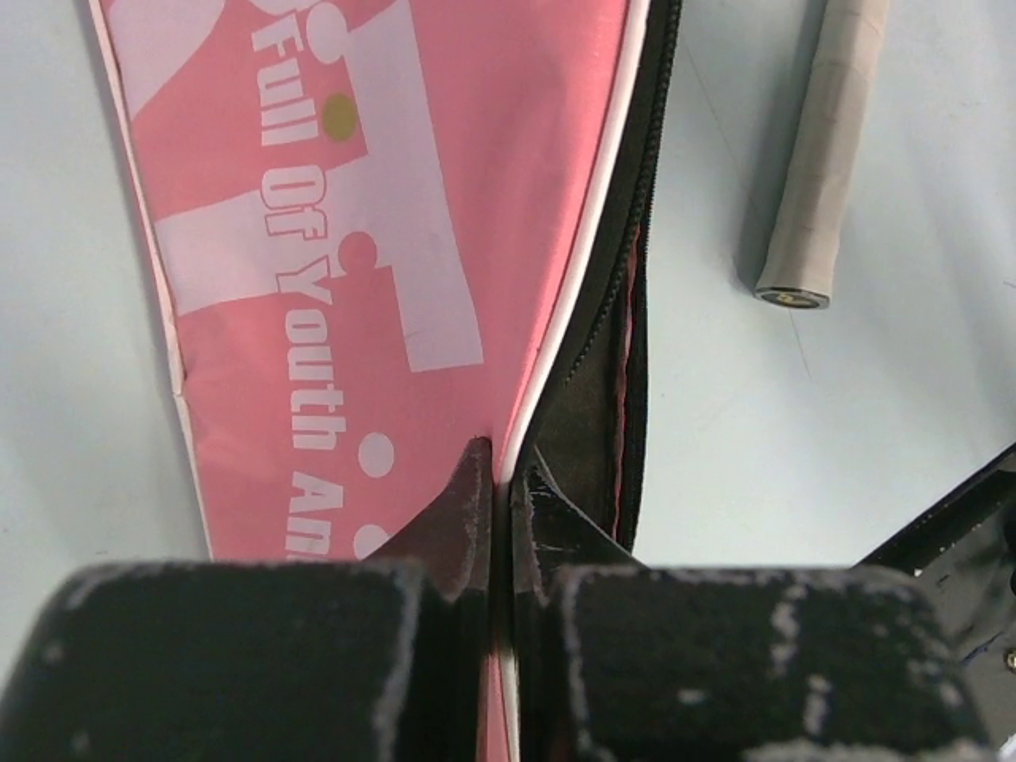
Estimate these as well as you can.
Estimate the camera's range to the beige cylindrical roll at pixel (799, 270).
257 mm.
